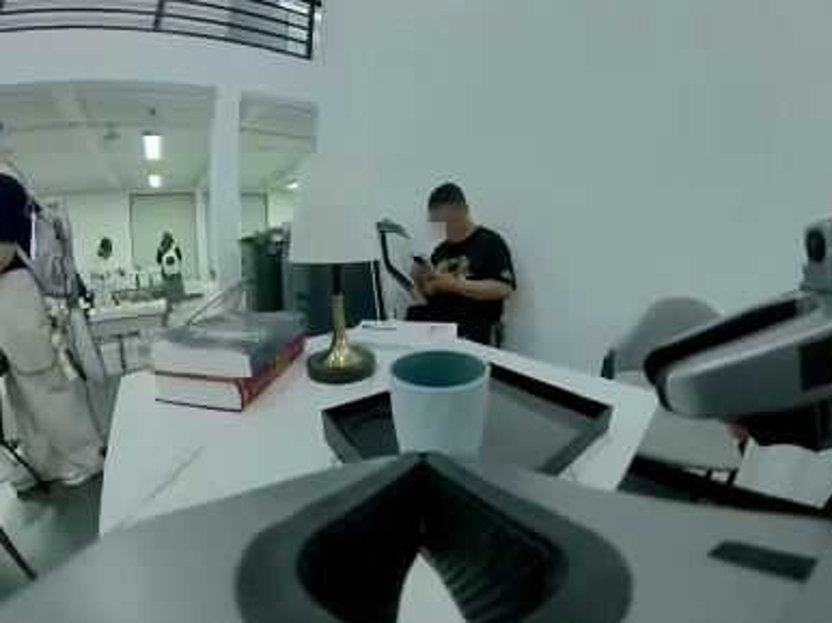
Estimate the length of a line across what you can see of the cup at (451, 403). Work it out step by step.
Physical size ≈ 6.9 cm
Edges: (391, 403), (486, 403)
Size in the image = 486 - 391 = 95 px
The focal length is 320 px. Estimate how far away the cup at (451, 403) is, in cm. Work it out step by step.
Depth = focal length * physical size / size in the image = 320 * 6.9 / 95 = 23.2 cm
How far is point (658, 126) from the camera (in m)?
1.001
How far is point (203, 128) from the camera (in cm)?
305.8
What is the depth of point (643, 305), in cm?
113.4
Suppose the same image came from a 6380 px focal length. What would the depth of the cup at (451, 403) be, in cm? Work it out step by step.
Depth = focal length * physical size / size in the image = 6380 * 6.9 / 95 = 463.4 cm
